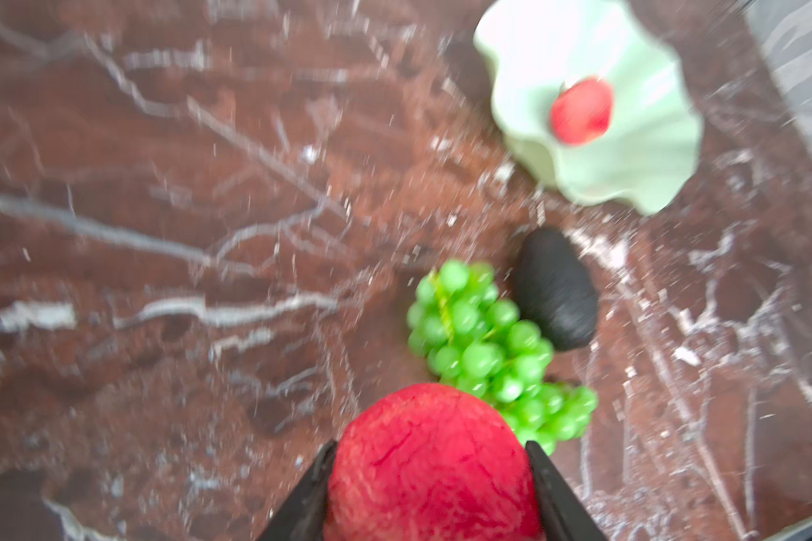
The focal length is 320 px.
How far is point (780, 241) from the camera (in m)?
0.406
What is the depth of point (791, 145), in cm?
48.1
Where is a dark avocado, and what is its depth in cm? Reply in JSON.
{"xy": [556, 296], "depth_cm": 22.1}
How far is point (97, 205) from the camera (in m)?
0.201
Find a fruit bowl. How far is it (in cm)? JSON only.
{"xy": [546, 43], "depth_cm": 32.4}
